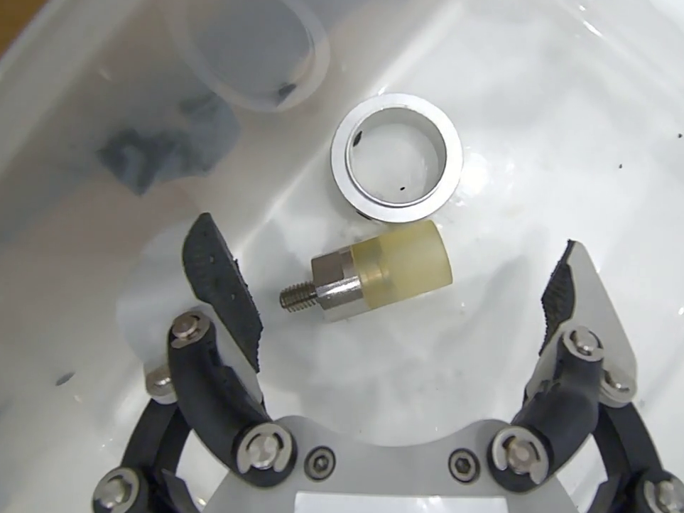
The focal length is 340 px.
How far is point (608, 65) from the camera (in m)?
0.15
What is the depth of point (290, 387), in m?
0.14
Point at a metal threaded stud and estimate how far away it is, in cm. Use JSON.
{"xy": [380, 273], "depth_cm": 11.5}
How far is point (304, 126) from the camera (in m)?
0.12
